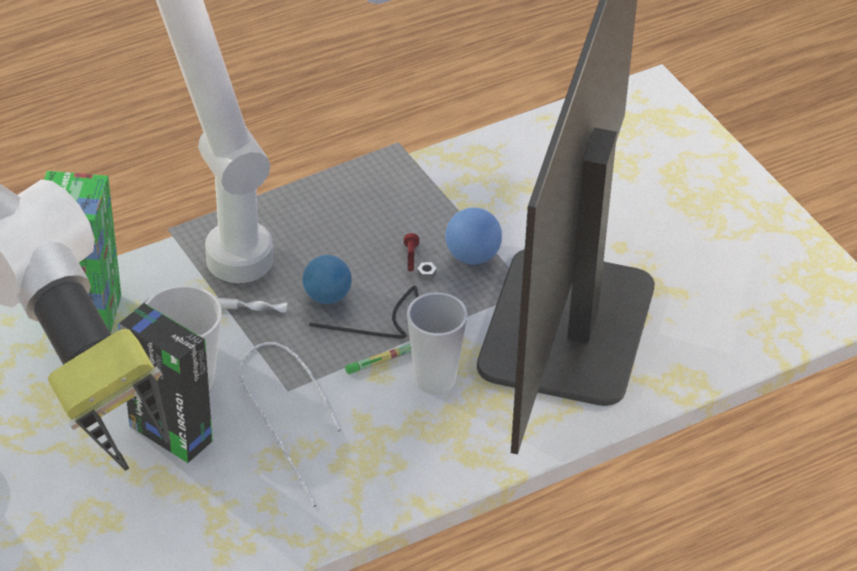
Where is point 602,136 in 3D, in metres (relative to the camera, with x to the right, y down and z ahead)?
(0.184, -0.157, 2.355)

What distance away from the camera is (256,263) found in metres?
2.567

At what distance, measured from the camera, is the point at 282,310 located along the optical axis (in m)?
2.546

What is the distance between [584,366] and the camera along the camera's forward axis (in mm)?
2489

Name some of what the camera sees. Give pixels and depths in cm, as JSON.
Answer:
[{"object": "cup", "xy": [436, 340], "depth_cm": 239.4}]

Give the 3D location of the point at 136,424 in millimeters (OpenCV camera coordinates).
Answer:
(-317, 151, 2411)

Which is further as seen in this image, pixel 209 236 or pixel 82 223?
pixel 209 236

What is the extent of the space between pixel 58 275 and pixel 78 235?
5.8 centimetres

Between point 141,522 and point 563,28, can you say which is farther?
point 563,28

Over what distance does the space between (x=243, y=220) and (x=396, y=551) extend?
81.9cm

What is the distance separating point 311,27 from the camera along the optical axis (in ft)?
13.286

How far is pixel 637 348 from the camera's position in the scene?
2.518 meters

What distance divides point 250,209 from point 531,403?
1.413ft

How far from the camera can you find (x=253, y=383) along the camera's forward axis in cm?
247.4

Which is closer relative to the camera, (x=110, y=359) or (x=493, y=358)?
(x=110, y=359)

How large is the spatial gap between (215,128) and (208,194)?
4.277ft

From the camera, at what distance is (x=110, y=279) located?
2.495m

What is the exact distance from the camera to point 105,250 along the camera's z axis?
2456mm
